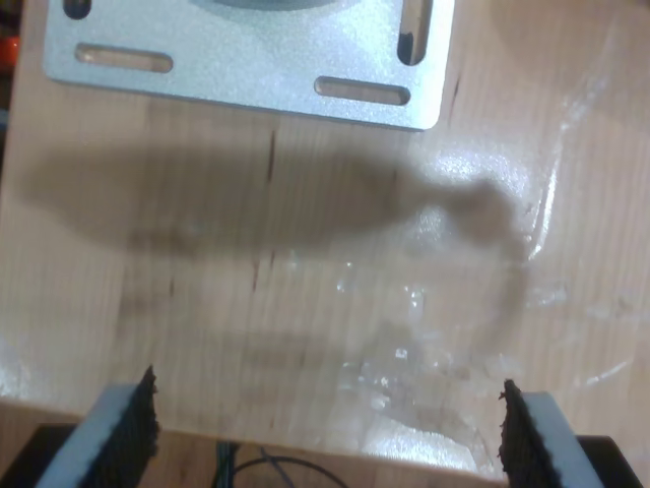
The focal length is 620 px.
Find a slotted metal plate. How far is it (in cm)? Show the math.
Pixel: (254, 71)
Opposite edges: (44, 66), (445, 66)
Size in pixels = 445 − 44 = 401 px
True size ≈ 12.9 cm
Distance from the camera = focal length × true size ÷ size in pixels = 620 × 12.9 ÷ 401 = 19.9 cm
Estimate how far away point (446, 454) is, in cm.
22.2
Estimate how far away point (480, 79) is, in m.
0.208
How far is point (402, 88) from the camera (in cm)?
20.3
